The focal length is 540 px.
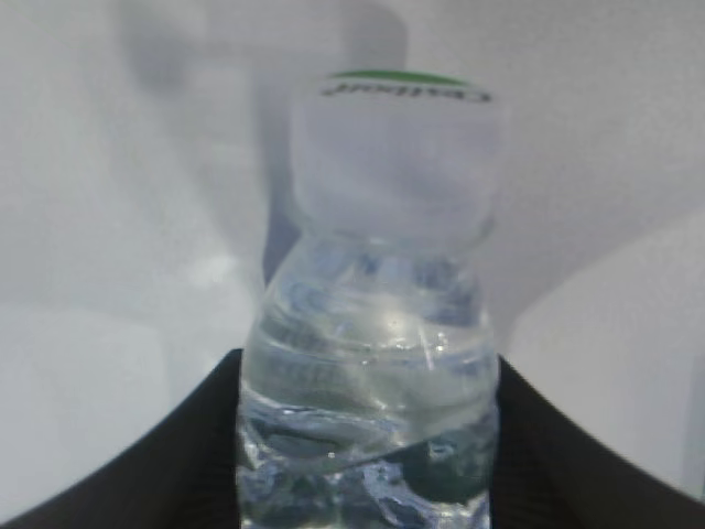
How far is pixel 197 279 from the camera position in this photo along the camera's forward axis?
0.424ft

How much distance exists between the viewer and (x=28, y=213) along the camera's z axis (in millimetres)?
123

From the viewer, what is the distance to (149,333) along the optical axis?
0.139 metres

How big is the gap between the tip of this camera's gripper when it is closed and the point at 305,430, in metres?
0.030

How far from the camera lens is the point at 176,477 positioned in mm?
72

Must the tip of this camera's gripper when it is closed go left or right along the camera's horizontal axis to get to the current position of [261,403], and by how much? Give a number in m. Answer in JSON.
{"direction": "left", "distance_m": 0.018}

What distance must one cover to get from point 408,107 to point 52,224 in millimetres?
84

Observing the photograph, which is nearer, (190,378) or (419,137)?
(419,137)

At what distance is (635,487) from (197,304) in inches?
3.90

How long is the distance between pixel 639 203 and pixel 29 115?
0.416 feet

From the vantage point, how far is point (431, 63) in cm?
10.1

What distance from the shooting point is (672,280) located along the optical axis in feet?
0.404

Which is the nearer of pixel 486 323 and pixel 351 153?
pixel 351 153

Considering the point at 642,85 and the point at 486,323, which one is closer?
the point at 642,85

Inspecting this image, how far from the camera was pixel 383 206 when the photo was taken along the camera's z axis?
4.34 inches

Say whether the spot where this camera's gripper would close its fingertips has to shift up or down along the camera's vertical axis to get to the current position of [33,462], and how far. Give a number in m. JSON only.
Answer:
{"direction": "down", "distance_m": 0.035}

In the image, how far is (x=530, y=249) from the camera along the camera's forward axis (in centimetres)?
12.1

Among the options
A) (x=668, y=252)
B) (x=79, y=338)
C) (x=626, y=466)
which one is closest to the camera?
(x=626, y=466)

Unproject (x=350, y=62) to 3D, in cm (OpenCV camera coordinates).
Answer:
(0.0, -3.5, 10.2)

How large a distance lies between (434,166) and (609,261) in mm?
47

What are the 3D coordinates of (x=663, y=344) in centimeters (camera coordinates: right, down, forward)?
(7.5, 2.4, 13.2)

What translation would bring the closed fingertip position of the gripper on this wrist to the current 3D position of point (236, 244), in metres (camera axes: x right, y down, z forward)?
(-0.029, -0.032, 0.003)

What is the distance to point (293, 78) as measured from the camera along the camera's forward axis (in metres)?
0.104

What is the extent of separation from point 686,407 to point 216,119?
0.449ft

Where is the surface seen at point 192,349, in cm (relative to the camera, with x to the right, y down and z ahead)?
(-4.2, 2.7, 14.1)

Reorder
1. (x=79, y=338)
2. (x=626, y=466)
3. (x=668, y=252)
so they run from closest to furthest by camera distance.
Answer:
(x=626, y=466), (x=668, y=252), (x=79, y=338)
